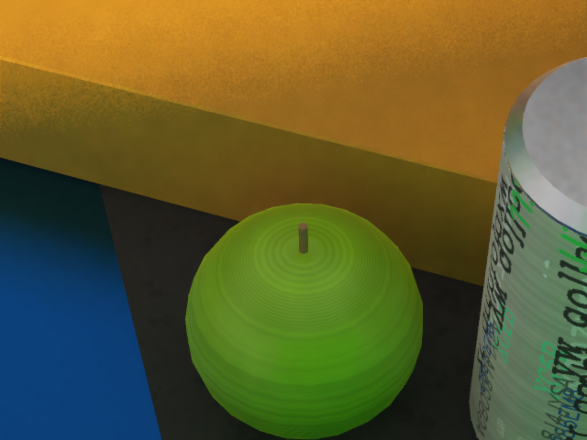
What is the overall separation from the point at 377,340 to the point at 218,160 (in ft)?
0.34

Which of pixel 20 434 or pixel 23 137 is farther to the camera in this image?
pixel 23 137

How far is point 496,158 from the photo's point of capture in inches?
17.72

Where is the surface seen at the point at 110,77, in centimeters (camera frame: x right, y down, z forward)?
(-5.9, -4.6, 47.6)

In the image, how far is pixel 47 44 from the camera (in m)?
0.49

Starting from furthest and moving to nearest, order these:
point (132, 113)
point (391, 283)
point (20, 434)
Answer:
point (132, 113) → point (20, 434) → point (391, 283)

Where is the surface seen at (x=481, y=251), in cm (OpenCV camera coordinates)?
(6.0, 1.0, 46.9)

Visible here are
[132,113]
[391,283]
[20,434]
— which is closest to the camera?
[391,283]

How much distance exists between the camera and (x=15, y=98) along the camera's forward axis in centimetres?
49.6

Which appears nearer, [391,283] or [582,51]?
[391,283]

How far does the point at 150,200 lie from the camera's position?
20.06 inches

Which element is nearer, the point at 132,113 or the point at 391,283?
the point at 391,283

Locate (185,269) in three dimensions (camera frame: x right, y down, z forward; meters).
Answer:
(-0.035, 0.016, 0.489)

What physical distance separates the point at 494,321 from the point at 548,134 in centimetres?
6.2

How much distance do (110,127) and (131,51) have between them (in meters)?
0.03

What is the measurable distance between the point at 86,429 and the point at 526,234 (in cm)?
16.1

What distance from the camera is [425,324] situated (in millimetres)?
473

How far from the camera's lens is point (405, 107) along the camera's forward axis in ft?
1.53

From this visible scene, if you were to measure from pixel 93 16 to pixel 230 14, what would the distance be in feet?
0.15

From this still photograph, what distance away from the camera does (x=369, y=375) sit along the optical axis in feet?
1.34

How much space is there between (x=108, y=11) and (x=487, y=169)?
5.57 inches

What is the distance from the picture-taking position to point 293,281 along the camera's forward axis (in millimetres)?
405

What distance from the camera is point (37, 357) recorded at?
0.47 metres
